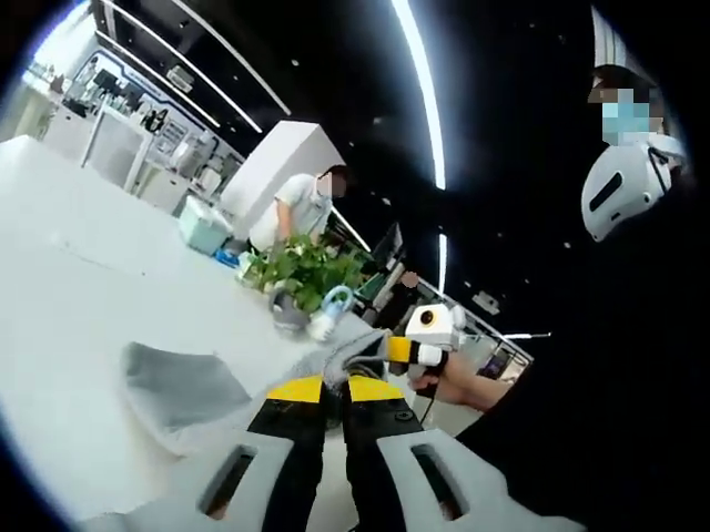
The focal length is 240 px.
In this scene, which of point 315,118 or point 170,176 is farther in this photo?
point 315,118

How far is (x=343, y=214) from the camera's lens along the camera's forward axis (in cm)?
527.9

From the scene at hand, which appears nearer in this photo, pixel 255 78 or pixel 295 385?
pixel 295 385

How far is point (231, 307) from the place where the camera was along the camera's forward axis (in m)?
0.570

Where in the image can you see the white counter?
(67, 288)

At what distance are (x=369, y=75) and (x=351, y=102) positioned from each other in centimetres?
59.3

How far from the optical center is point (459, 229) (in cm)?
346.2

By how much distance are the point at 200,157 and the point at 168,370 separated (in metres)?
3.506

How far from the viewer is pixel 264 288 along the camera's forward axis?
78.6cm

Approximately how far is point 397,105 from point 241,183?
2.599m

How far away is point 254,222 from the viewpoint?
3.212 m

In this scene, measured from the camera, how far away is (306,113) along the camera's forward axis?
10.320 feet

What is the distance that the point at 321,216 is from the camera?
1.651 metres

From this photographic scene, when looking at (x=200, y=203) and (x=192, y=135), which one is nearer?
(x=200, y=203)

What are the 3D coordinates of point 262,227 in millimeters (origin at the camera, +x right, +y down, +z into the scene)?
(-541, -272, 1481)

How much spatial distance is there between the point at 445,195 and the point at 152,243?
332.4 centimetres

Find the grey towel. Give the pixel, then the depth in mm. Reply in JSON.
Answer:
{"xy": [190, 388], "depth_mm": 243}

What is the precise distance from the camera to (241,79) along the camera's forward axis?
2837mm

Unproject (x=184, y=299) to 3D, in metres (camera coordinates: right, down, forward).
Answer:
(-0.351, 0.068, 0.429)
